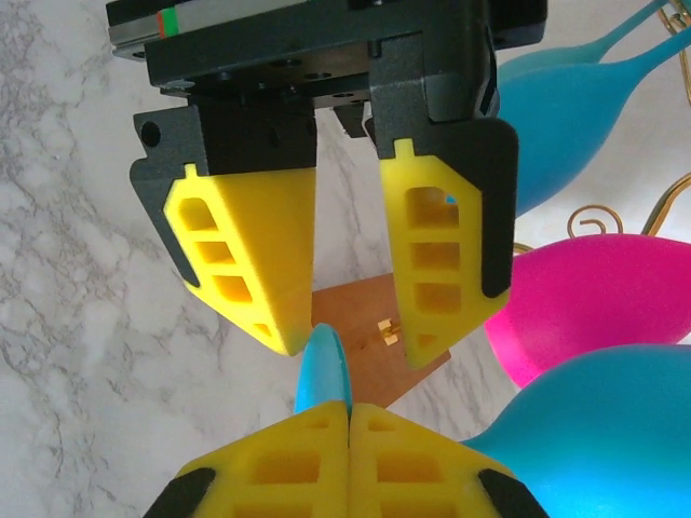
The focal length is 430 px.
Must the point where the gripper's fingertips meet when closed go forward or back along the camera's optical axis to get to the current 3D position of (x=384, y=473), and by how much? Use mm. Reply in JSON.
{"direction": "back", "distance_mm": 22}

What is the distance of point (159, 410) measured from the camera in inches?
9.95

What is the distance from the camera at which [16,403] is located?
20.5 centimetres

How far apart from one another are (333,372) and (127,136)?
11.86 inches

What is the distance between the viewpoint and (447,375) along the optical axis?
528 millimetres

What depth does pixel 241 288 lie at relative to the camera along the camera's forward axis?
123 mm

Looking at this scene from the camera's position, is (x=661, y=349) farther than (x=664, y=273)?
No

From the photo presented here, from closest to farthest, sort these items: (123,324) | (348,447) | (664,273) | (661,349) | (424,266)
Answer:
(348,447)
(424,266)
(661,349)
(664,273)
(123,324)

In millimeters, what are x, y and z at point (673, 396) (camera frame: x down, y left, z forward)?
(39, -95, 121)

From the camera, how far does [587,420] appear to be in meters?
0.125

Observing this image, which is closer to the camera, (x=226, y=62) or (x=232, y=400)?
(x=226, y=62)

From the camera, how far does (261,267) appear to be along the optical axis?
0.378 feet

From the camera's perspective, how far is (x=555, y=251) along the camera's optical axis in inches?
9.27

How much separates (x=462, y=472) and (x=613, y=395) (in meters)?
0.091

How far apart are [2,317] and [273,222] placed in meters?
0.186

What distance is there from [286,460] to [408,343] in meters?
0.047

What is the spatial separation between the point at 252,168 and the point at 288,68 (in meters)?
0.033

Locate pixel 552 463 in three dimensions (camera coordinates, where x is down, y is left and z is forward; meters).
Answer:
(0.058, -0.060, 0.121)

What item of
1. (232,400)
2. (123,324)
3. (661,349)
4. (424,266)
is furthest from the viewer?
(232,400)

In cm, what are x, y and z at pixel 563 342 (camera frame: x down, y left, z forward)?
(4.1, -11.3, 21.8)

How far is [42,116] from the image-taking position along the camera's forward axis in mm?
283

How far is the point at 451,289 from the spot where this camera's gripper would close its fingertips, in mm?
39

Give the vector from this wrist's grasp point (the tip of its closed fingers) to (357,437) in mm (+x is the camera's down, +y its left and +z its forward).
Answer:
(-6, -2, -20)

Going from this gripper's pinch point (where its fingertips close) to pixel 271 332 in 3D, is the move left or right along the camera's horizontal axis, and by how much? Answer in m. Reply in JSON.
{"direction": "left", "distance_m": 0.022}

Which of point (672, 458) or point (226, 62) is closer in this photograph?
point (226, 62)

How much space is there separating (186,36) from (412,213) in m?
0.059

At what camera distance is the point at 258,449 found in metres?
0.071
